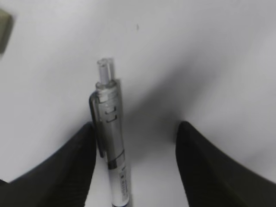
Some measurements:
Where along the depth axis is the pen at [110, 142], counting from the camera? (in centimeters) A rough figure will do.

Approx. 11 cm

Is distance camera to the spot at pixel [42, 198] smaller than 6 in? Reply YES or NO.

YES

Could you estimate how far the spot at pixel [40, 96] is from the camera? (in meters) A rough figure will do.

Approx. 0.11 m

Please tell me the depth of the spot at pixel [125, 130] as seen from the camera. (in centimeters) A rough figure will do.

Approx. 12 cm

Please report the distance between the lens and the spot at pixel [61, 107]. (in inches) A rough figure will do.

Approx. 5 in

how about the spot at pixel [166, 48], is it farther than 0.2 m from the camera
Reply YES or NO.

NO

